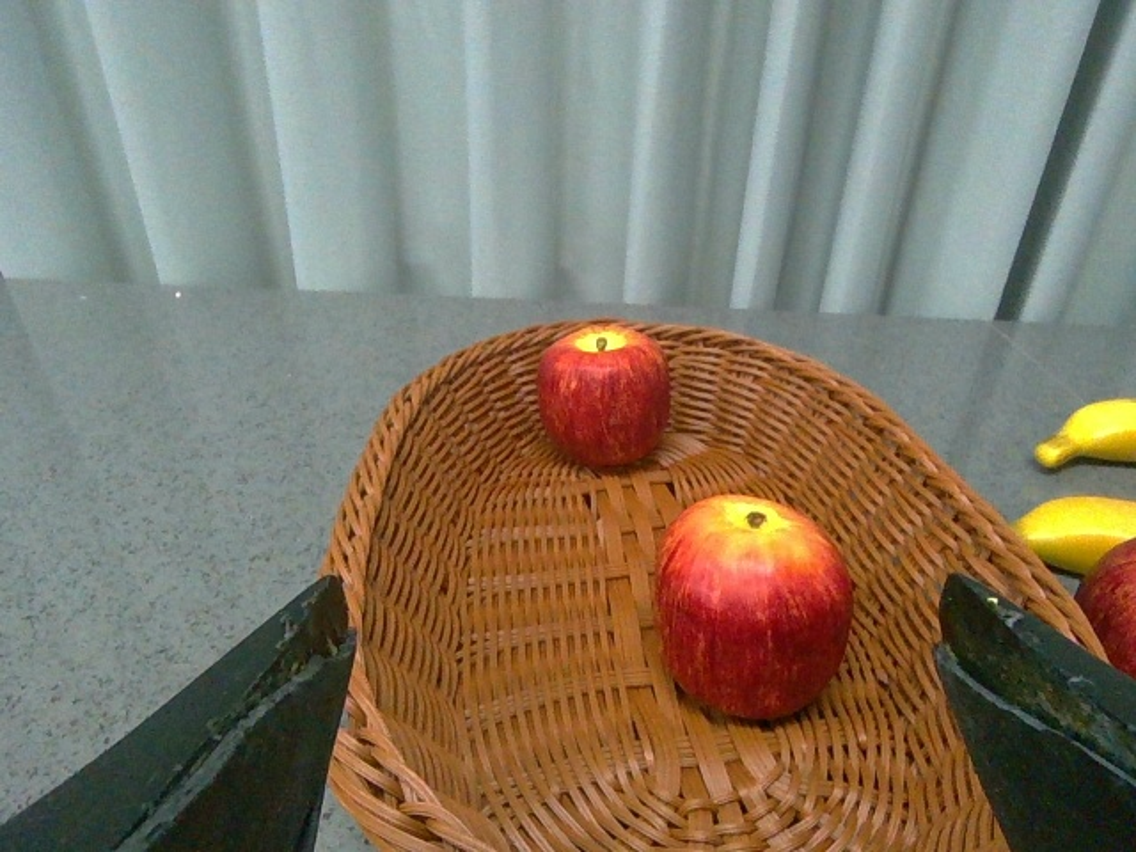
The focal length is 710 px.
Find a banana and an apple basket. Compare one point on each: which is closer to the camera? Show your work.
Banana: at (1071, 531), depth: about 33.0 cm
Apple basket: at (519, 719), depth: about 24.3 cm
Depths: 24.3 < 33.0
Closer to the camera: apple basket
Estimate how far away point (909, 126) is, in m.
0.579
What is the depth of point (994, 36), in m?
0.558
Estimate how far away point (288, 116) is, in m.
0.581
